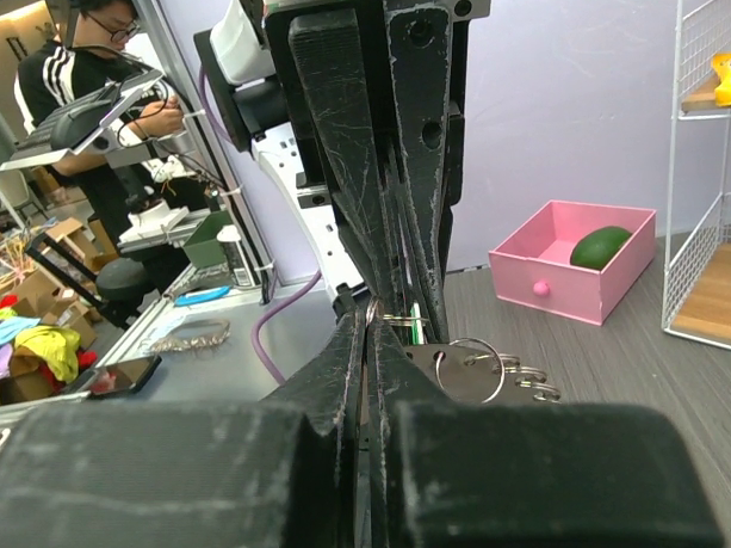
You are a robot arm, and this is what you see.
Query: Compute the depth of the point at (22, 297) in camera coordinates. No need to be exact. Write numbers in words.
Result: two thousand seven hundred sixty-three millimetres
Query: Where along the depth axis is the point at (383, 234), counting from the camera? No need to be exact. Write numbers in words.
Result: one hundred sixty-eight millimetres
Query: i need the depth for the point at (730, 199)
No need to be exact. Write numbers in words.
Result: five hundred seventy-three millimetres
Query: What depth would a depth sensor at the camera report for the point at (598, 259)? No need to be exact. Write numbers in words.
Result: five hundred seventy-seven millimetres
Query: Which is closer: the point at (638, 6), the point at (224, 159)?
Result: the point at (638, 6)
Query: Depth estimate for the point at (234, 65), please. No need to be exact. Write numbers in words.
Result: four hundred thirty-six millimetres
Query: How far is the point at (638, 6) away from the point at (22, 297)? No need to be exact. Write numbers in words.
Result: three thousand two hundred sixty millimetres
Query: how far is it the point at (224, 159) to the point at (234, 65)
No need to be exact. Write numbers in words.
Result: three hundred thirty-five millimetres
